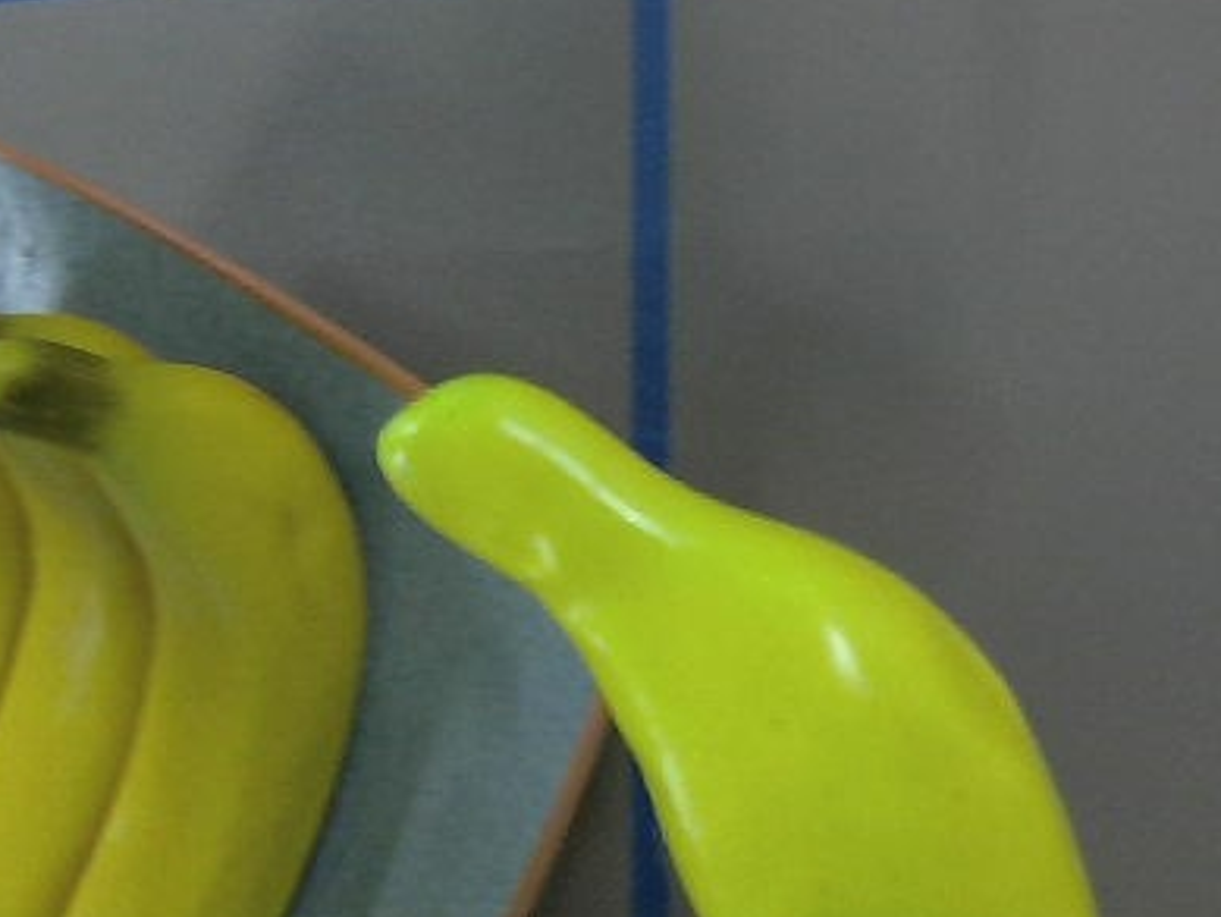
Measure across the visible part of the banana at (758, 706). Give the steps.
Physical size ≈ 3.1 cm
Endpoints: (649, 779), (920, 598)
Size in the image = sqrt((920 - 649)^2 + (779 - 598)^2) = 326 px
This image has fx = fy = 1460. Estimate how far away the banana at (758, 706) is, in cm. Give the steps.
Depth = focal length * physical size / size in the image = 1460 * 3.1 / 326 = 13.9 cm
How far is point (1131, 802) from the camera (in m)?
0.30
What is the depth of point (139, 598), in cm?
30.7
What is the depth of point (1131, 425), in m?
0.31
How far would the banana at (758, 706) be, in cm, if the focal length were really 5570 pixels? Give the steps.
Depth = focal length * physical size / size in the image = 5570 * 3.1 / 326 = 53.0 cm
